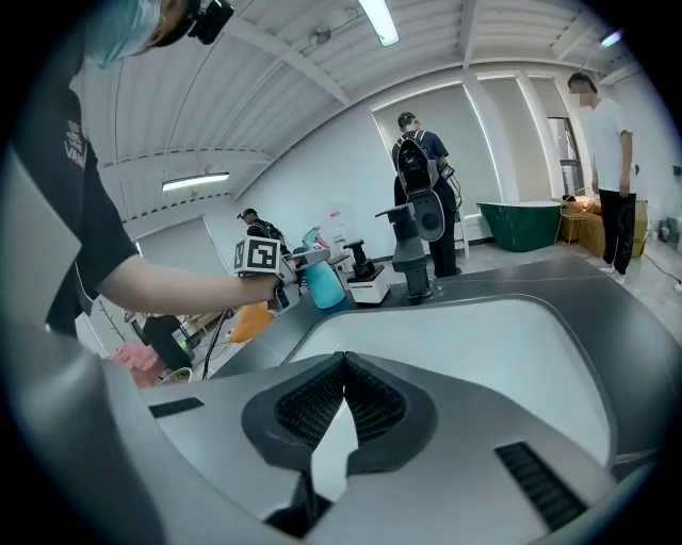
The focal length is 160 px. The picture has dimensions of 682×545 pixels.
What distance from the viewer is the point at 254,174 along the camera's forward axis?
3.077m

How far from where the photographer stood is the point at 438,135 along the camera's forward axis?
1775 millimetres

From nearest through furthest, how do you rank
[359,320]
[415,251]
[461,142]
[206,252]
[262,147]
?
[415,251] → [359,320] → [461,142] → [262,147] → [206,252]

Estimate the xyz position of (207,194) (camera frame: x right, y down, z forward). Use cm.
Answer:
(-333.6, -191.7, 299.0)

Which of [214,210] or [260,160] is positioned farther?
[214,210]

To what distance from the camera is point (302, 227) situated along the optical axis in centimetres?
332.5

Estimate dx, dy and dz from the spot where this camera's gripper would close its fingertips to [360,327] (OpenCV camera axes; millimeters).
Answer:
(43, 65, 230)

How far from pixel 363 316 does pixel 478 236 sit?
2707 millimetres

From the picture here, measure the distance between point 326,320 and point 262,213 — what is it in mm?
4089

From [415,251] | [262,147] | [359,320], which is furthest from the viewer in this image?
[262,147]

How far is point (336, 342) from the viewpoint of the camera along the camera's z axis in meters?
0.330

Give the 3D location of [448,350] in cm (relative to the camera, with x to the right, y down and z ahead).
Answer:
(16.1, 12.1, 21.0)

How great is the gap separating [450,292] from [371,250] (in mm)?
2719

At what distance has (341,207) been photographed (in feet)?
9.258

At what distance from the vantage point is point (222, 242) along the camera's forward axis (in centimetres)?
353.8

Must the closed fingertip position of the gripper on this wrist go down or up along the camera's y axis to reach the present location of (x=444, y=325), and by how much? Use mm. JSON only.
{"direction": "down", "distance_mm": 38}

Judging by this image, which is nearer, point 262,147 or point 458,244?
point 458,244

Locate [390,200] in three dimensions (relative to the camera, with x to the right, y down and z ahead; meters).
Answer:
(0.765, -1.192, 2.471)

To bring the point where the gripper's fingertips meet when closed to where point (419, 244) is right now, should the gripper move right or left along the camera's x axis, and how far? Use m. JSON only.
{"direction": "right", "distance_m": 0.129}

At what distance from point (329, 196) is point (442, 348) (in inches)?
120.45

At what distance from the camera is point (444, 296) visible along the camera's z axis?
0.944ft

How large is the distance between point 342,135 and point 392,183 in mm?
1222

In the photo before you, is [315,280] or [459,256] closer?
[315,280]

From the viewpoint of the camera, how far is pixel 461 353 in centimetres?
19.3

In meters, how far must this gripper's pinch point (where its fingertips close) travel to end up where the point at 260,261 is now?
0.226

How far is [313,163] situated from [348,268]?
83.32 inches

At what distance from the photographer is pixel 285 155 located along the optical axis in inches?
109.81
